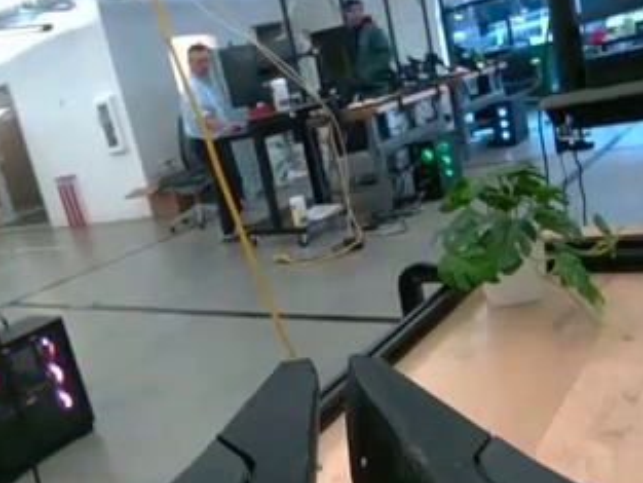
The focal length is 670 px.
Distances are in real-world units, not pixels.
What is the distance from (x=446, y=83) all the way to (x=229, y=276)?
204.4 centimetres

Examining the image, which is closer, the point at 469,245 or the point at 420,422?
the point at 420,422

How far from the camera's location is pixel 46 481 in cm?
212.1

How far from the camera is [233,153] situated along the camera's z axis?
15.810 ft

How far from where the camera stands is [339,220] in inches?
183.89

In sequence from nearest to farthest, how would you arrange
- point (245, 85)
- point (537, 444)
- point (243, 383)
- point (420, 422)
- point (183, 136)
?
point (420, 422)
point (537, 444)
point (243, 383)
point (245, 85)
point (183, 136)

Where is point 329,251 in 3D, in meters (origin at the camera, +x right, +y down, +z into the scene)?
(0.038, 0.066, 4.150)

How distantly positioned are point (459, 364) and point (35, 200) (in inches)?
223.63

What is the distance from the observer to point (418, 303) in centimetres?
76.6

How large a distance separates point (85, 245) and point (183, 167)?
3.667ft

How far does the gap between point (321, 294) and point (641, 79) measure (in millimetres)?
2387

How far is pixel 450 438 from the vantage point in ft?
0.244

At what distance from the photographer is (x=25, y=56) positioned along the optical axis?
5.436 metres

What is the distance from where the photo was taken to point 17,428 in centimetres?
224.1

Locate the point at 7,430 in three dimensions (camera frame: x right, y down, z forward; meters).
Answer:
(-1.097, 0.659, 2.205)

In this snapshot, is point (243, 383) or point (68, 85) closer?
point (243, 383)

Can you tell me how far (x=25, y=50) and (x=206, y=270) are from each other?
273.6 centimetres

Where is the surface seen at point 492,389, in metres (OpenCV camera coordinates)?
(0.133, 0.117, 0.537)

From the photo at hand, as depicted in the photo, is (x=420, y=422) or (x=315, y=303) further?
(x=315, y=303)

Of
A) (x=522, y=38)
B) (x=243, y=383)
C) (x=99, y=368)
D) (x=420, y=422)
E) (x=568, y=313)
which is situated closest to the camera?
(x=420, y=422)

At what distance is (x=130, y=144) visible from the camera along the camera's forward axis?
561.2 centimetres

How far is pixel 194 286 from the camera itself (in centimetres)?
399.8

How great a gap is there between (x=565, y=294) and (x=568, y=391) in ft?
0.636
